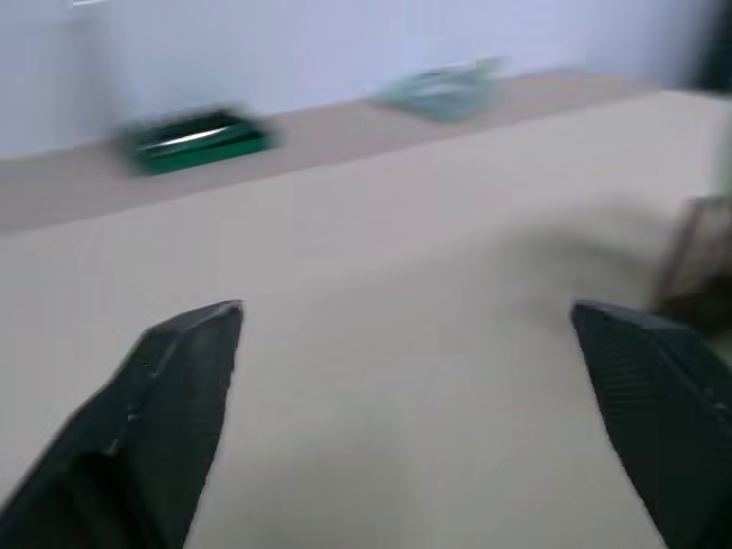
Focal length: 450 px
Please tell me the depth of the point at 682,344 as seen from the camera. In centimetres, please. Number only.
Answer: 6.9
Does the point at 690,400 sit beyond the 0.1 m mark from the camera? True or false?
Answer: False.
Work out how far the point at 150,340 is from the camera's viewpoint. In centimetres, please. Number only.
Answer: 7.2
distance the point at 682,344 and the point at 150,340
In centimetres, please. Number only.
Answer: 8.4
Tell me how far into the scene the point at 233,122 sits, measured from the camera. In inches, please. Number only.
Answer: 20.2
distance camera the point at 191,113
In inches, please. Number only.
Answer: 21.7
